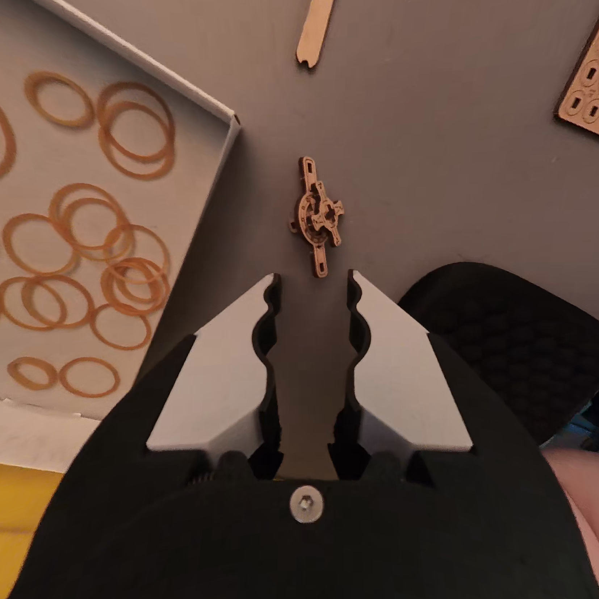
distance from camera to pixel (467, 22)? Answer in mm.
120 mm
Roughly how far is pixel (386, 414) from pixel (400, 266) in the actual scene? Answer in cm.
11.3 cm
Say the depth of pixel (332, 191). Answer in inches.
5.6 in
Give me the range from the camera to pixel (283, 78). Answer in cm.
12.3 cm
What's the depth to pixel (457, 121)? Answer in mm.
135 mm
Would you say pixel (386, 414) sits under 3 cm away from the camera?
no
